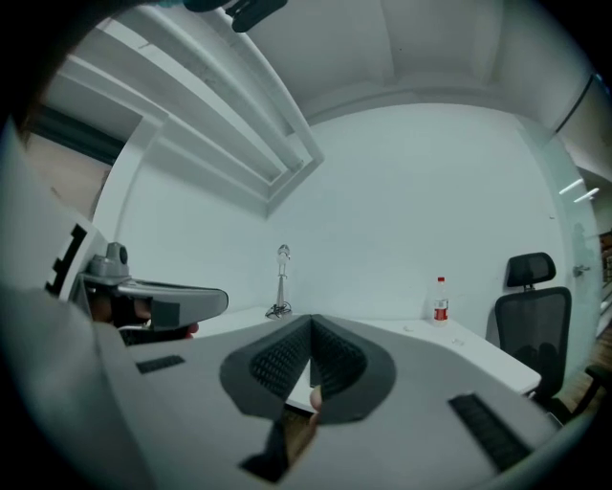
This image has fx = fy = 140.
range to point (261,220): 1.151m
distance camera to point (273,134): 0.800m
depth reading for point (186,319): 0.089m
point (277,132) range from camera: 0.814m
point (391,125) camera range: 0.863m
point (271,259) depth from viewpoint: 1.084m
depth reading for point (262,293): 1.060m
